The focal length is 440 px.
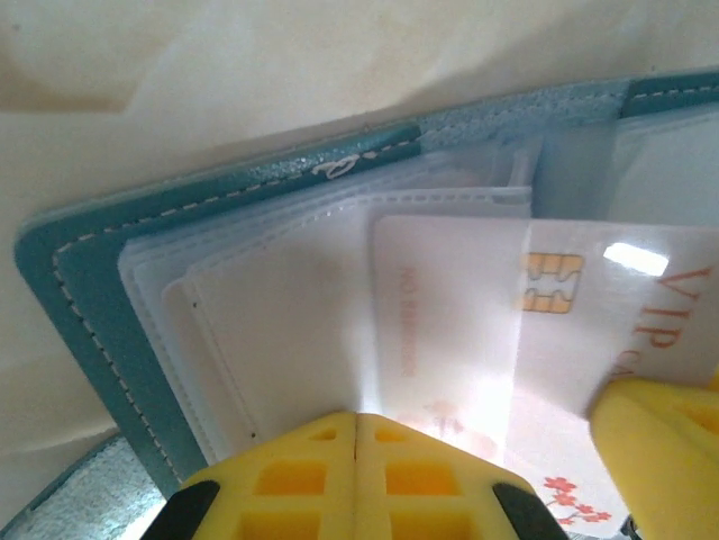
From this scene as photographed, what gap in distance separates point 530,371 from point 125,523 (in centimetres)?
8.2

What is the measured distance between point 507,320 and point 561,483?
0.047 meters

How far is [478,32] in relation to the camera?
69mm

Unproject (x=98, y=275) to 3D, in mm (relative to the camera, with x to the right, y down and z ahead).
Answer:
(-34, 0, 59)

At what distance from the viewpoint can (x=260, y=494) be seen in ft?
0.207

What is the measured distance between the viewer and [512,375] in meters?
0.084

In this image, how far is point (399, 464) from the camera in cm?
7.2

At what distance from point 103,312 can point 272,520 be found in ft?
0.121

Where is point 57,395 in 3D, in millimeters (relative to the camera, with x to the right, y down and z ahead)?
(-46, 19, 68)

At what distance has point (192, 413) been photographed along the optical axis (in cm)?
7.4

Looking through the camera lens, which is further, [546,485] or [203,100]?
[546,485]

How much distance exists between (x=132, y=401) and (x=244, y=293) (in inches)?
1.06

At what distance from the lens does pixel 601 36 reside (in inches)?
3.16

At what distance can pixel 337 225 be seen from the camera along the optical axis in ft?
0.224

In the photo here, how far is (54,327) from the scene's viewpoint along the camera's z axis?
0.062 meters

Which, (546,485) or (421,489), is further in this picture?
(546,485)

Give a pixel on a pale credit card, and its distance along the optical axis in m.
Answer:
[472,326], 0.079 m
